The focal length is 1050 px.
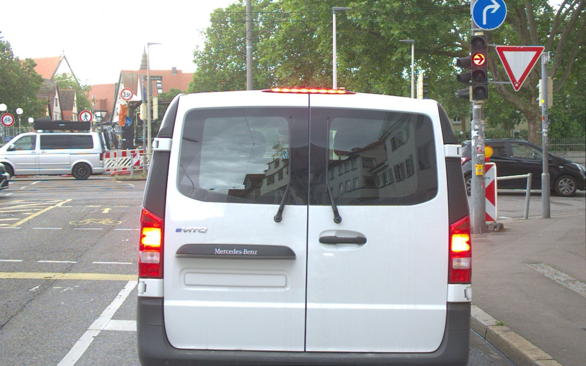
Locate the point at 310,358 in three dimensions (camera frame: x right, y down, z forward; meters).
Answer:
(0.10, 0.93, 5.46)

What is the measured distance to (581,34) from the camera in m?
49.0

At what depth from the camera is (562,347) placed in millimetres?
7854

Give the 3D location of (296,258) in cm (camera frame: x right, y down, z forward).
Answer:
(3, 41, 544)

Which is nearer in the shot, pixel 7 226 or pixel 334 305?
pixel 334 305

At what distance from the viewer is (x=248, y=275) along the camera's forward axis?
5446mm

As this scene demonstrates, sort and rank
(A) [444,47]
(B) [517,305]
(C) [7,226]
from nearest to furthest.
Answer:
(B) [517,305] → (C) [7,226] → (A) [444,47]

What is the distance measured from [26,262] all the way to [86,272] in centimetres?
116

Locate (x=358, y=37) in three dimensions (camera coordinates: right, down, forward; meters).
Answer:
(2.87, -5.97, 44.39)

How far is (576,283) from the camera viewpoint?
39.2 feet

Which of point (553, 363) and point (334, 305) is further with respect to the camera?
point (553, 363)

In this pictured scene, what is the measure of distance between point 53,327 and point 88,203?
1617 cm

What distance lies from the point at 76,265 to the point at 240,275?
8.12 m

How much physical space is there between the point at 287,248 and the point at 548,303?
5.43 meters

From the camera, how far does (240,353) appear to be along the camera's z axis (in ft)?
17.9

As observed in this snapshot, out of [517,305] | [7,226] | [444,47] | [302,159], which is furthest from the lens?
[444,47]

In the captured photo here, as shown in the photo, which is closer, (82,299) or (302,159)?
(302,159)

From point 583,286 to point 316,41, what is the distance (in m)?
38.0

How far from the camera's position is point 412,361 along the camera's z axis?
548 centimetres

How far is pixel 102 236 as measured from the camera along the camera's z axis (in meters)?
16.9

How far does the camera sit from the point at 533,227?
63.0 feet

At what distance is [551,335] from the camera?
8298mm

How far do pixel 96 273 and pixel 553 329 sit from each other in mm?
5819
